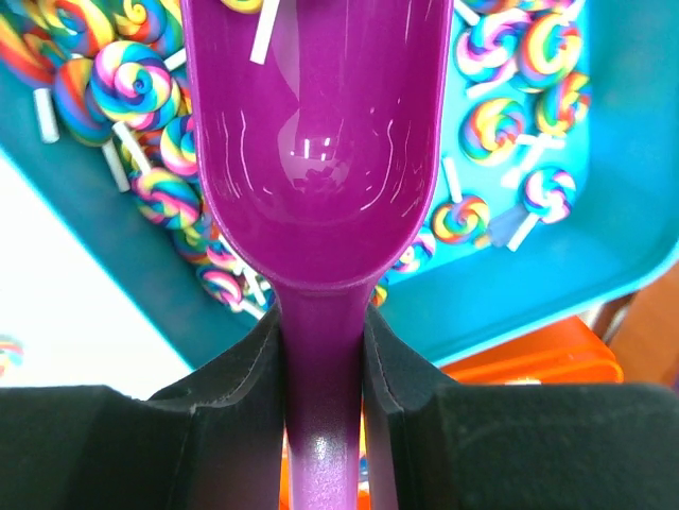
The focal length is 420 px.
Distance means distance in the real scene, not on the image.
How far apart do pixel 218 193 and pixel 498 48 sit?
0.369 feet

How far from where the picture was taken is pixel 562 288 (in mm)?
168

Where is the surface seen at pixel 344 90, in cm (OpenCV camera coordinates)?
(0.1, -4.6, 11.6)

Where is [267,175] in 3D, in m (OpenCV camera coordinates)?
(-0.021, -0.023, 0.118)

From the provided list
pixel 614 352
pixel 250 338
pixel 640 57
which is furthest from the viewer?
pixel 614 352

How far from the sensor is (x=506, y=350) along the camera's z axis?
0.188 m

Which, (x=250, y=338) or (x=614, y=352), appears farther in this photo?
(x=614, y=352)

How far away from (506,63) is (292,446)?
0.149 m

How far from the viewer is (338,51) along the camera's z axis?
0.111m

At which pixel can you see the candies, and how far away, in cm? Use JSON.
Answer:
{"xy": [125, 85], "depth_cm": 12.5}

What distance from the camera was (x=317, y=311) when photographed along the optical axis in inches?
4.19

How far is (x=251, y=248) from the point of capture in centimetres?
10.5

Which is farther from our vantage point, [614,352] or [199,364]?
[614,352]

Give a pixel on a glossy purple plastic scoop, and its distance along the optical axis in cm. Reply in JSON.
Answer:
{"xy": [318, 128], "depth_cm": 12.0}

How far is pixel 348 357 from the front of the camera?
11.4 cm

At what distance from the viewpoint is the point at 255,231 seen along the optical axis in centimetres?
10.9

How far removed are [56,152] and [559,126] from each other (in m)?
0.175

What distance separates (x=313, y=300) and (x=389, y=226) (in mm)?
28

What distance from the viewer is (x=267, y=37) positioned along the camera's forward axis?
10.8 centimetres
